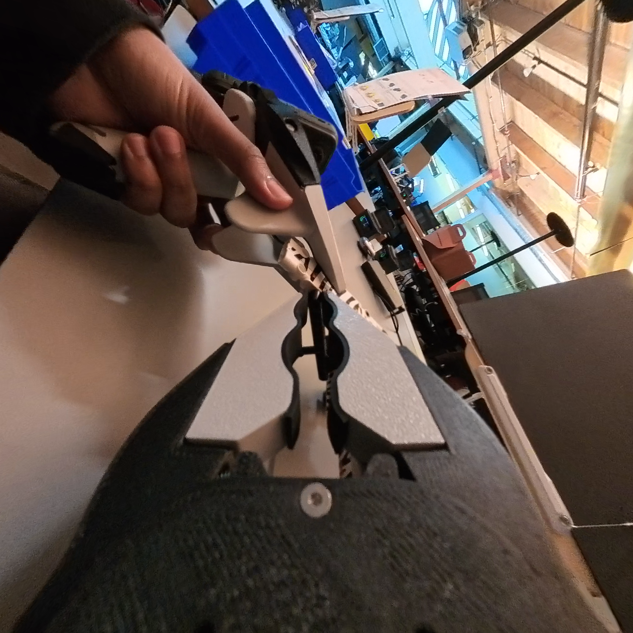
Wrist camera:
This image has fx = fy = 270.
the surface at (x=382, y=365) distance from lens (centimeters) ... 8.6
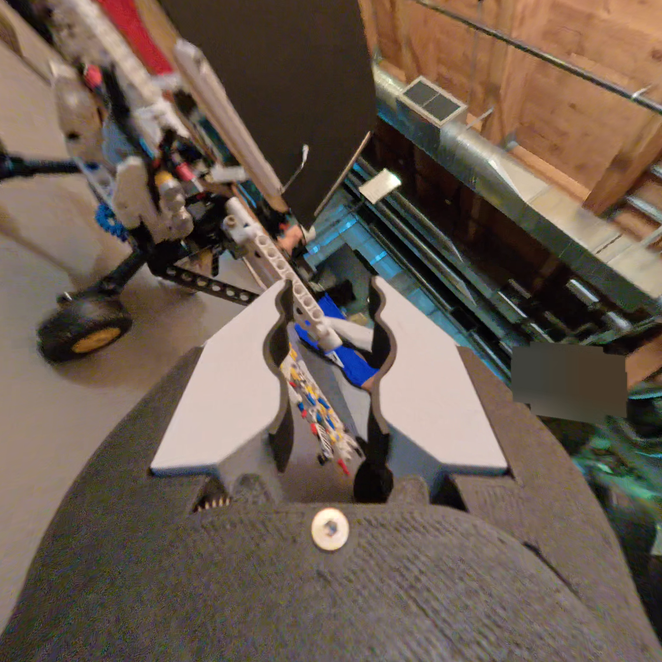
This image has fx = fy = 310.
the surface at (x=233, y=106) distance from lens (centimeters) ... 37.2
